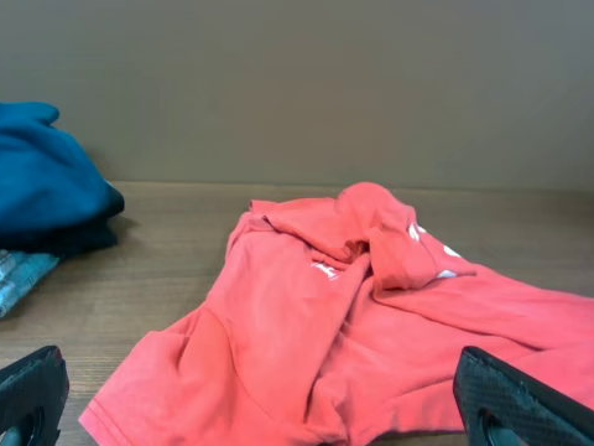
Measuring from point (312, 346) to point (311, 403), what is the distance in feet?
0.16

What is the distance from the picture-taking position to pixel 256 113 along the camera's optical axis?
0.57 m

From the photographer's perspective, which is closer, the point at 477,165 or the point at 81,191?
the point at 81,191

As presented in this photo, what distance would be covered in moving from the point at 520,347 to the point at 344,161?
35.6cm

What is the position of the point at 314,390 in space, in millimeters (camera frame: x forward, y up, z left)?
(295, -123, -13)

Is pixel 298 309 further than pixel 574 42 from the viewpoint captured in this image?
No

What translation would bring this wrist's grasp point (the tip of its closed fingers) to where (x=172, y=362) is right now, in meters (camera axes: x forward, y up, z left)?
(0.198, -0.070, 0.084)

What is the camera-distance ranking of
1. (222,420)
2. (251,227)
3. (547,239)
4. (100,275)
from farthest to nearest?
1. (547,239)
2. (251,227)
3. (100,275)
4. (222,420)

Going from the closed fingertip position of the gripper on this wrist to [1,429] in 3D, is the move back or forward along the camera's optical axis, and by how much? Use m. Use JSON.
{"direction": "back", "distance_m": 0.026}

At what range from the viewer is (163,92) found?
1.726 feet

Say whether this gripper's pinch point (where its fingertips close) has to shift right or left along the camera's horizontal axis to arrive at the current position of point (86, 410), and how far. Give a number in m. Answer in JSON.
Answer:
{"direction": "left", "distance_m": 0.128}

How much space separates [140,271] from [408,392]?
0.27m

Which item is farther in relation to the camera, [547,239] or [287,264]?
[547,239]

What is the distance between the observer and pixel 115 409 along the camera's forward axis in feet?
0.83

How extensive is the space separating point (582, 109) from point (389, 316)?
0.54 meters

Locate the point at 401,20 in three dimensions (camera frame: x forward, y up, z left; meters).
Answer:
(0.541, 0.267, -0.137)

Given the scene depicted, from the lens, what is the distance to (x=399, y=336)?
36.6cm

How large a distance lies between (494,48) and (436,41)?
0.298ft

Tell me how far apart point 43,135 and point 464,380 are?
0.43m

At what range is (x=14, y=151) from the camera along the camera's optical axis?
36.9 cm

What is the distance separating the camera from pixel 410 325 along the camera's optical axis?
1.253ft

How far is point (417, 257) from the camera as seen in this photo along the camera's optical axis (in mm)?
426

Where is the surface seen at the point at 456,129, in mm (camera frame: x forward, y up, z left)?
(645, 145, -246)

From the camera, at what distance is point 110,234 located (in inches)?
16.86

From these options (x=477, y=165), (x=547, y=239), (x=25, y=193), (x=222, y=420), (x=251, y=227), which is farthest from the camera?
(x=477, y=165)

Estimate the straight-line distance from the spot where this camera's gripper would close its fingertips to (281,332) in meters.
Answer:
0.26

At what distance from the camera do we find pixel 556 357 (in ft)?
1.20
